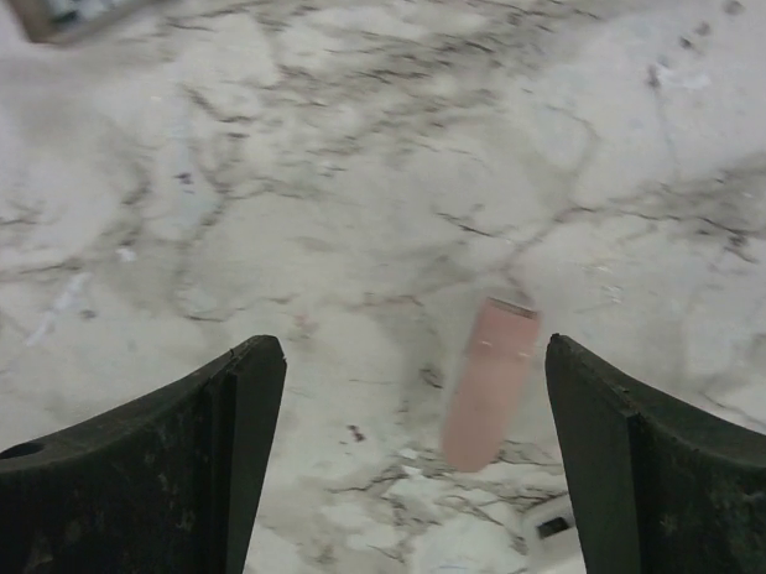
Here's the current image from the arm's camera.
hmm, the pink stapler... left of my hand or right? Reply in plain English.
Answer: That's right.
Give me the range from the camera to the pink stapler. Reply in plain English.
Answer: 21.1 centimetres.
